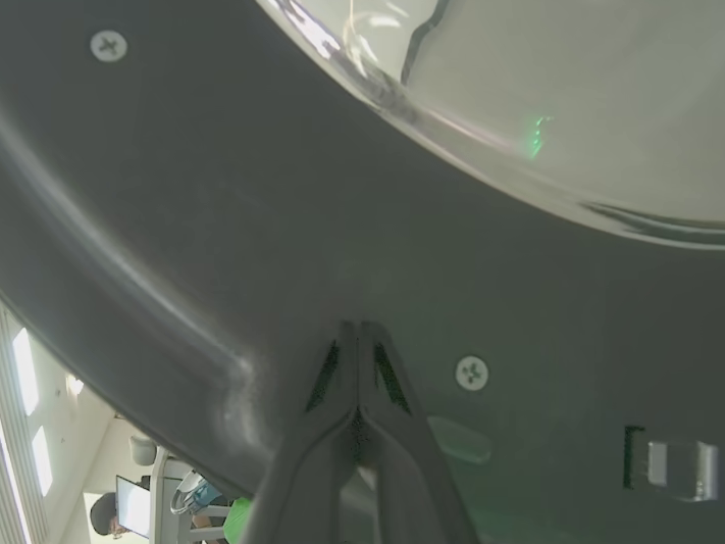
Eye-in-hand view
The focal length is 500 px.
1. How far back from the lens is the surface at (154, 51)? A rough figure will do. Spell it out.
Ten centimetres
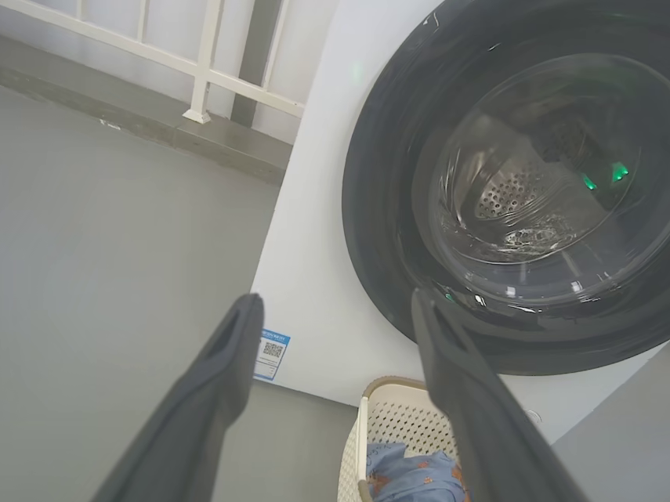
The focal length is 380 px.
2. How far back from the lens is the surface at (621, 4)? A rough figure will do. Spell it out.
Thirty-one centimetres
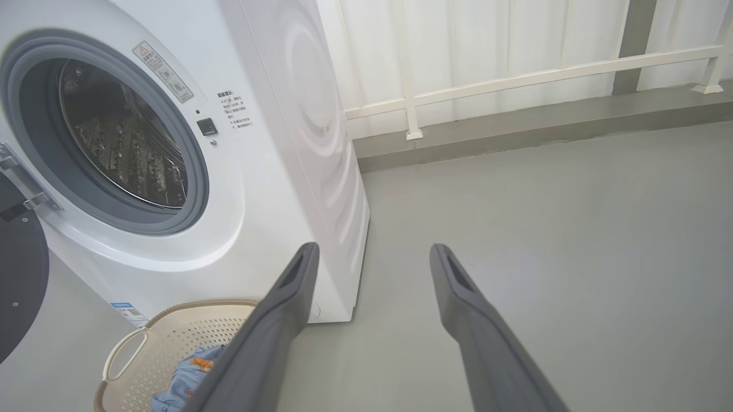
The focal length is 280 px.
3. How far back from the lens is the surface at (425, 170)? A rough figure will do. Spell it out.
One hundred twelve centimetres
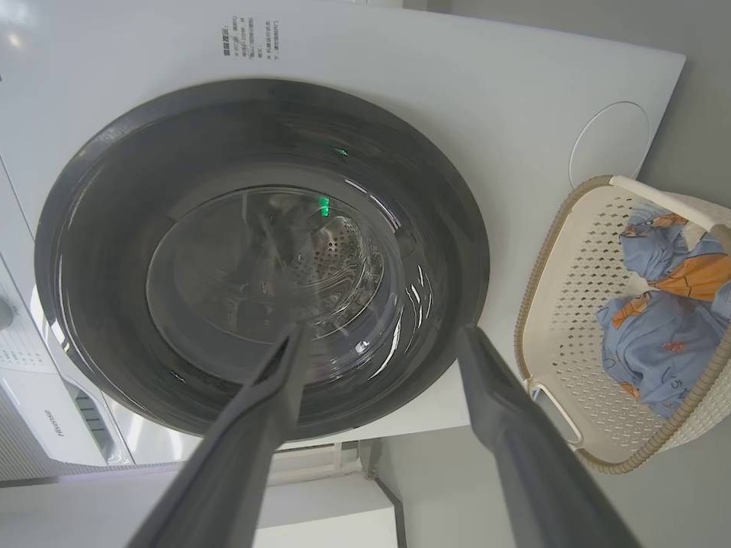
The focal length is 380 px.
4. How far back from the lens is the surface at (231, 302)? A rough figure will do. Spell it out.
Forty-seven centimetres
